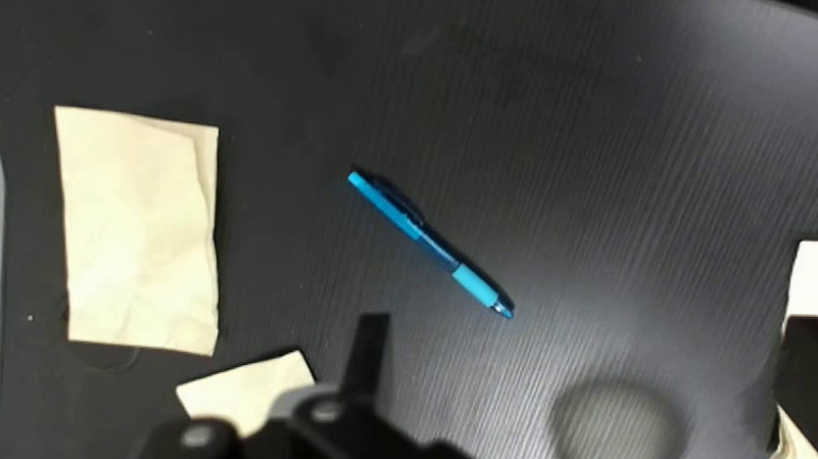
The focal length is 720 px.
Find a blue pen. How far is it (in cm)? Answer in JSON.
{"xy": [440, 251], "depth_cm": 45.5}
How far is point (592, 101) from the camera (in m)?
0.412
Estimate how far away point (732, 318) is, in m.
0.450
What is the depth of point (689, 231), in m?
0.433
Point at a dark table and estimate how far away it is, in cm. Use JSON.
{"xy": [649, 101], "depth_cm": 40.8}
